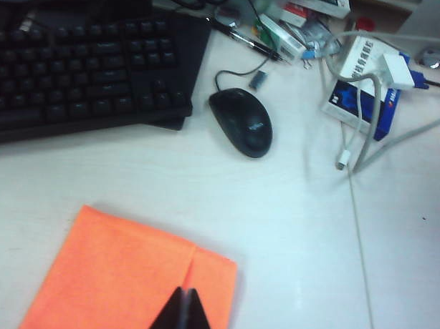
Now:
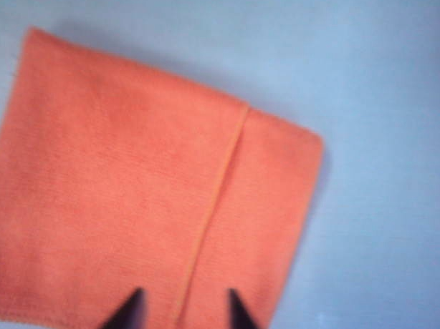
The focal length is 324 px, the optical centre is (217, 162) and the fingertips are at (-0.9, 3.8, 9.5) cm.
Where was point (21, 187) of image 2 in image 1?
[63, 292]
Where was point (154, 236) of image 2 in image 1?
[137, 328]
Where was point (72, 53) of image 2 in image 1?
[104, 218]
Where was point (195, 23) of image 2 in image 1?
[169, 203]
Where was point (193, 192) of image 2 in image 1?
[163, 297]
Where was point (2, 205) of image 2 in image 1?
[50, 304]
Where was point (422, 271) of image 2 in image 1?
out of view
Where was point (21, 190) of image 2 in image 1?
[62, 294]
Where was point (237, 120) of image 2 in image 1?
[190, 253]
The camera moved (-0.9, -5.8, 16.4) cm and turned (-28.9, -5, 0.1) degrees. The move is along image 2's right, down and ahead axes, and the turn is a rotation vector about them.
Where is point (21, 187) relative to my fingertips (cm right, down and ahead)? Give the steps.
Same point in image 1: (63, 292)
Lens distortion: small
Corrected for the turn = (63, 292) rotated by (28.9, 5, -0.1) degrees = (105, 121)
Shift in x = 105 - 21 = 84 px
Pixels from centre = 105 - 217 = -112 px
Depth = (focal length * move right - pixels from centre * move ahead) / shift = (324 * (-0.9) - (-112) * 16.4) / 84 = (-291.6 - (-1836.8)) / 84 = 1545.2 / 84 = 18.4 cm
Right of the camera = (x - centre x) * depth / focal length = (21 - 217) * 18.4 / 324 = -11.1 cm
Down from the camera = (y - centre y) * depth / focal length = (187 - 162) * 18.4 / 324 = 1.4 cm
Offset = (right, down, depth) - fingertips = (-11.1, 1.4, 18.4) - (-0.9, 3.8, 9.5) = (-10.2, -2.4, 8.9) cm
Would closing now pinch that exact spot? no
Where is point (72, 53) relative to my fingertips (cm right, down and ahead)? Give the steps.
Same point in image 1: (104, 218)
Lens distortion: small
Corrected for the turn = (104, 218) rotated by (28.9, 5, -0.1) degrees = (131, 51)
Shift in x = 131 - 72 = 59 px
Pixels from centre = 131 - 217 = -86 px
Depth = (focal length * move right - pixels from centre * move ahead) / shift = (324 * (-0.9) - (-86) * 16.4) / 59 = (-291.6 - (-1410.4)) / 59 = 1118.8 / 59 = 19.0 cm
Right of the camera = (x - centre x) * depth / focal length = (72 - 217) * 19.0 / 324 = -8.5 cm
Down from the camera = (y - centre y) * depth / focal length = (53 - 162) * 19.0 / 324 = -6.4 cm
Offset = (right, down, depth) - fingertips = (-8.5, -6.4, 19.0) - (-0.9, 3.8, 9.5) = (-7.6, -10.2, 9.5) cm
Would closing now pinch that exact spot? no
